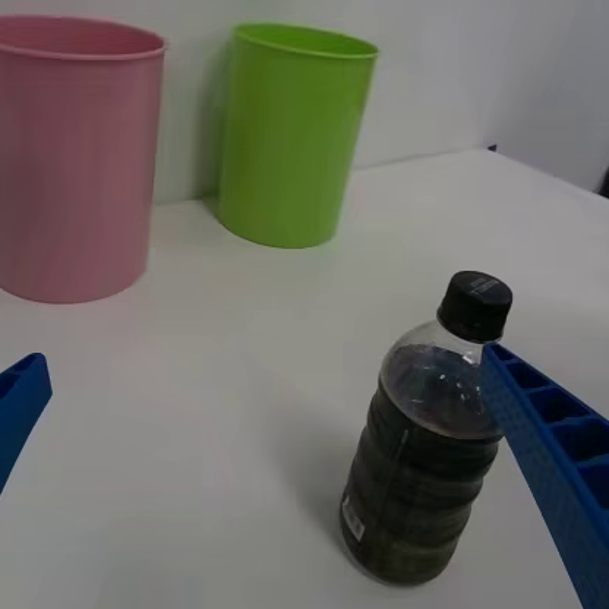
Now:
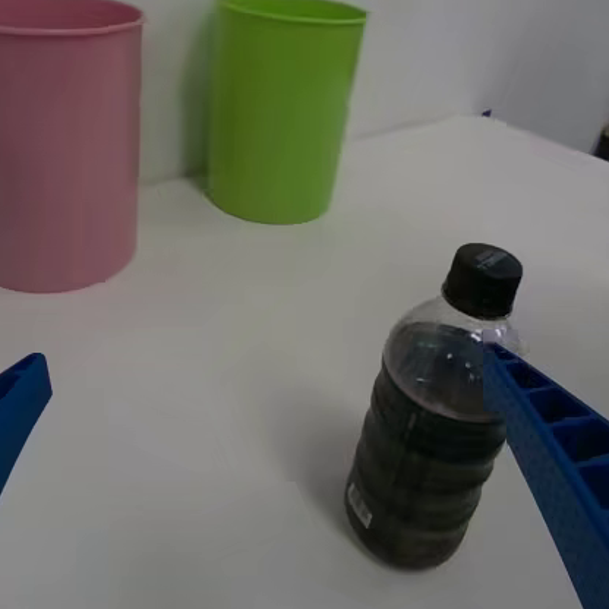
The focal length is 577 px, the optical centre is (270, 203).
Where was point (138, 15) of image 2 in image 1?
[160, 43]
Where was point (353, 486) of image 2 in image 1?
[347, 501]
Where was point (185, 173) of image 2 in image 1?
[197, 195]
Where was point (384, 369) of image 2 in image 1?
[380, 388]
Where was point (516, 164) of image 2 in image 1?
[519, 199]
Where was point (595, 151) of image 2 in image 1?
[599, 189]
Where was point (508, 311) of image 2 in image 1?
[499, 335]
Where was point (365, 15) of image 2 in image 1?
[376, 51]
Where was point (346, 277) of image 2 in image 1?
[348, 302]
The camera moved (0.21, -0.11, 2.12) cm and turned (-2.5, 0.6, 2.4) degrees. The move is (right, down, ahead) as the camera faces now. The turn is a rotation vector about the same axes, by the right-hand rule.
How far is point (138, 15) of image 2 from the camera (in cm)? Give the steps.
Same point in image 1: (160, 43)
Lens distortion: small
Without the rotation = (160, 43) rotated by (2.5, -0.6, -2.4) degrees = (145, 20)
Parallax in x = 145 - 138 = 7 px, too small to triangulate
Estimated depth ~ 48.6 cm
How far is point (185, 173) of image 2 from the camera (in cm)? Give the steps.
Same point in image 1: (197, 195)
Lens distortion: small
Without the rotation = (197, 195) rotated by (2.5, -0.6, -2.4) degrees = (190, 173)
Parallax in x = 190 - 185 = 5 px, too small to triangulate
Estimated depth ~ 72.5 cm
